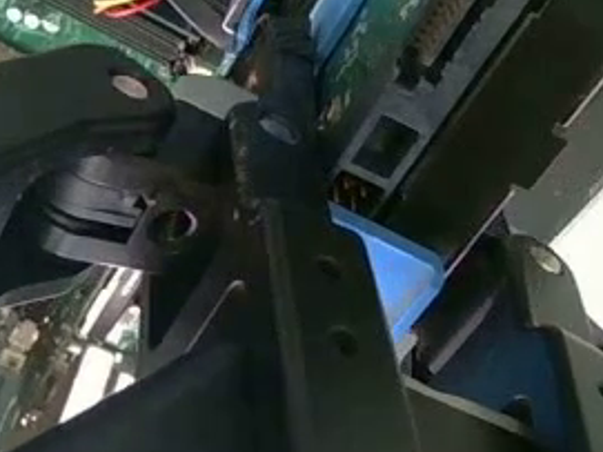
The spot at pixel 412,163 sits 123 mm from the camera.
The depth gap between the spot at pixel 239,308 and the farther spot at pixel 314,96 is 43 mm.
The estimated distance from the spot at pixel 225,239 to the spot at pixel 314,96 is 38 mm.
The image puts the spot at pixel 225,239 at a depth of 103 mm.
